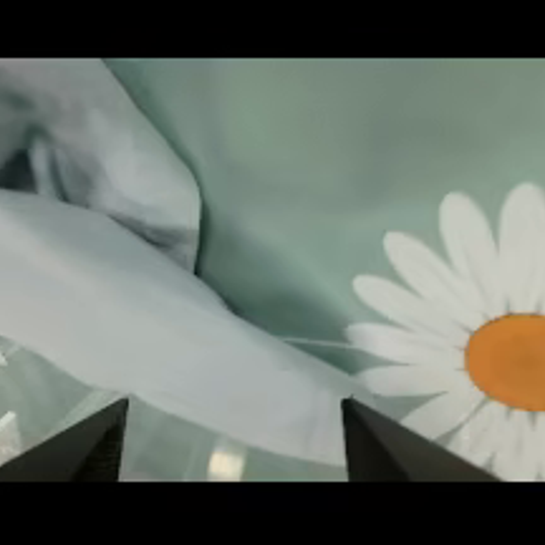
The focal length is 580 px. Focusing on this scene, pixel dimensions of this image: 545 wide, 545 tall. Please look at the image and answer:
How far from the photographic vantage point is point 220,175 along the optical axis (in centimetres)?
20.7

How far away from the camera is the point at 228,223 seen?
215 mm

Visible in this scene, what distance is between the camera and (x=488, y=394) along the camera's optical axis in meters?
0.205

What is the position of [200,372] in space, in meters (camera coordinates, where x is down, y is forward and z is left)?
(0.041, 0.236, 0.030)

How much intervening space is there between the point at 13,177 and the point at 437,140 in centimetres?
16.3

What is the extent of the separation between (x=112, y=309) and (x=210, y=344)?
41mm

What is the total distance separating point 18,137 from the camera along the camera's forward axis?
22.4 cm

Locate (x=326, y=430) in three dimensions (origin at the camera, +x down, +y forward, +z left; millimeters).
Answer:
(64, 234, -22)

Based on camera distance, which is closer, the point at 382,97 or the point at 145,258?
the point at 382,97

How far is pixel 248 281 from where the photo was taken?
8.79 inches

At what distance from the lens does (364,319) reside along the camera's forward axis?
0.692 ft

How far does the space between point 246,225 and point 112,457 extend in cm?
9.3

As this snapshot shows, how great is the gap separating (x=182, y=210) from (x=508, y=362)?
125 millimetres

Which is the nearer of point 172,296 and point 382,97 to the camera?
point 382,97

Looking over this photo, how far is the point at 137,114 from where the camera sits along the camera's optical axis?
0.208 metres

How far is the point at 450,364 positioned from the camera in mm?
206

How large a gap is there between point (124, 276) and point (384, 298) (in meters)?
0.097

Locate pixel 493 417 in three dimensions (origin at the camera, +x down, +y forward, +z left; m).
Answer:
(0.051, 0.209, -0.078)

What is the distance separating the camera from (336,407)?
229 millimetres
